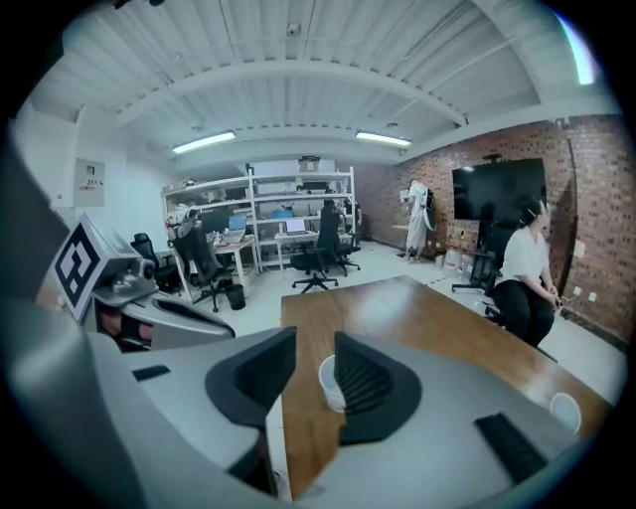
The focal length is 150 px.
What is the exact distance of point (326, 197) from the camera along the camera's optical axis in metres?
2.833

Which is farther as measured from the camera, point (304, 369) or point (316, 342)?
point (316, 342)

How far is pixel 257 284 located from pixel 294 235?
103.0 cm

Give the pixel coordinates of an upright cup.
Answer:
(328, 383)

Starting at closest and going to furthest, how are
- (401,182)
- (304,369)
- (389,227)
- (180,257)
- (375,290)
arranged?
(304,369)
(375,290)
(180,257)
(401,182)
(389,227)

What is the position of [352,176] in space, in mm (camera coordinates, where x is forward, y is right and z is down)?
(2712, 689, -1477)

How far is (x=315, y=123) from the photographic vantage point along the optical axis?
2393 mm

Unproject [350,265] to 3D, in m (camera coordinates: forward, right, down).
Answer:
(2.921, 0.660, 0.284)

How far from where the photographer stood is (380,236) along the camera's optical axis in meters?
4.682

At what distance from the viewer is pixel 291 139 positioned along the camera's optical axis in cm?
271.9

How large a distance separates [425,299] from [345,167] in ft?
19.557

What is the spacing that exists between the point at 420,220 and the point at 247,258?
349.3 cm

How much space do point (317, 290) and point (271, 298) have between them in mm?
636

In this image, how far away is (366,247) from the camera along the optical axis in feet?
14.101

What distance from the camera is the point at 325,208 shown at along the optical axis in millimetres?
1994

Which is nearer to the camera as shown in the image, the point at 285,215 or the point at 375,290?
the point at 375,290

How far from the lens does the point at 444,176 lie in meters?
2.257

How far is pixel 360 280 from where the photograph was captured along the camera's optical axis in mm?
2256
